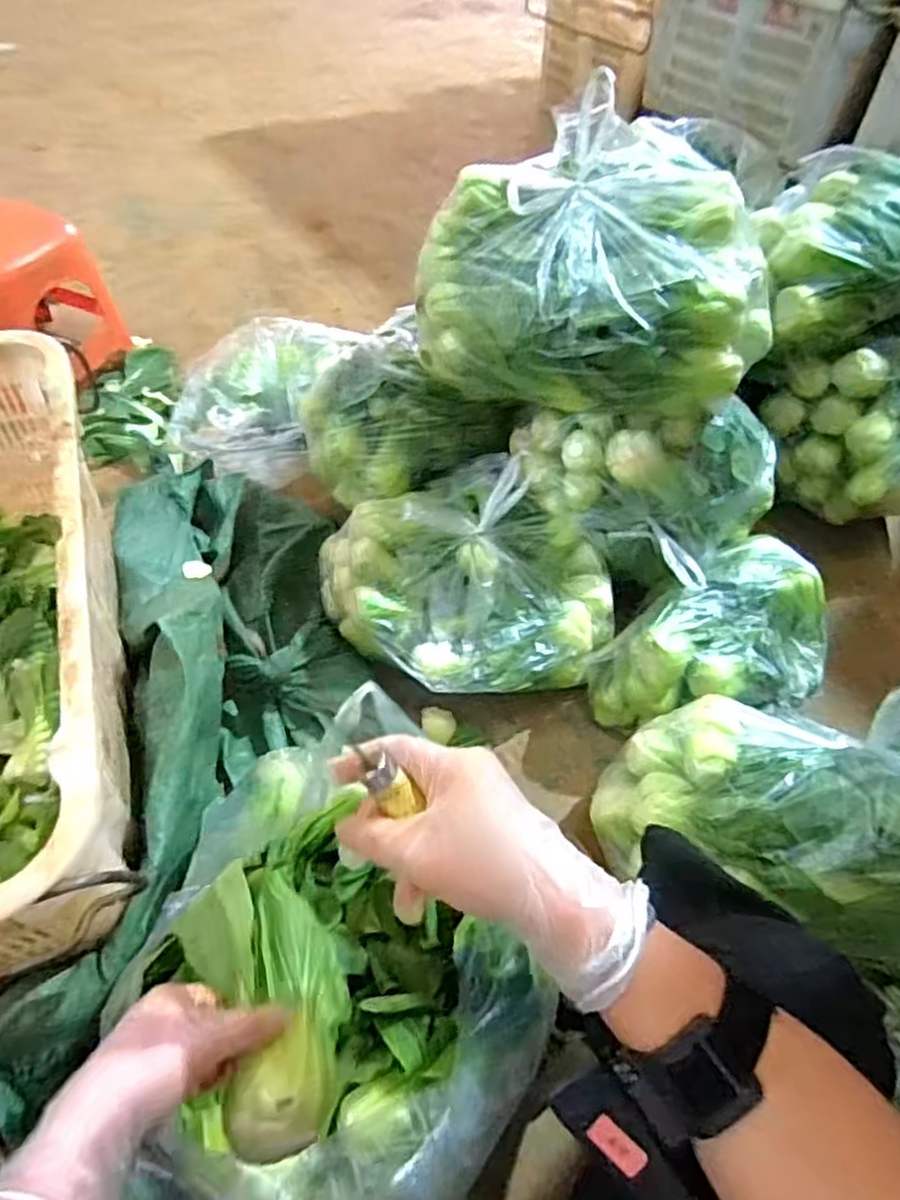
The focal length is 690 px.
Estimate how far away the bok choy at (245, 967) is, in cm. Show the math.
Edges: (237, 860), (302, 1149)
Real size: about 18.9 cm
Apparent size = sqrt((302 - 237)^2 + (1149 - 860)^2) = 296 px
Distance = focal length * real size / apparent size = 690 * 18.9 / 296 = 44.1 cm
